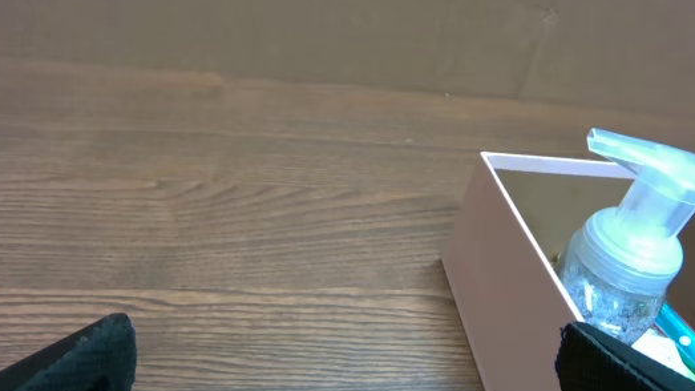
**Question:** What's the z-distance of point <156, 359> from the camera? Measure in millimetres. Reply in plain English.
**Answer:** Point <156, 359> has a depth from the camera of 255 millimetres.

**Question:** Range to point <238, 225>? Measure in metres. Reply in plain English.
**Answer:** Point <238, 225> lies at roughly 0.354 metres from the camera.

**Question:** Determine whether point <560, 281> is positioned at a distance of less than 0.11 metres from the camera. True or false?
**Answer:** false

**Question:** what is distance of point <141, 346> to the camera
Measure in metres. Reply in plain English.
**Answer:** From the viewpoint of this photo, point <141, 346> is 0.260 metres away.

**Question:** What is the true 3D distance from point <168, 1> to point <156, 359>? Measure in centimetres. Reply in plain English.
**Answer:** Point <156, 359> lies at a distance from point <168, 1> of about 44.1 centimetres.

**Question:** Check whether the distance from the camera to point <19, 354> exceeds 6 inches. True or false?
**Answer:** true

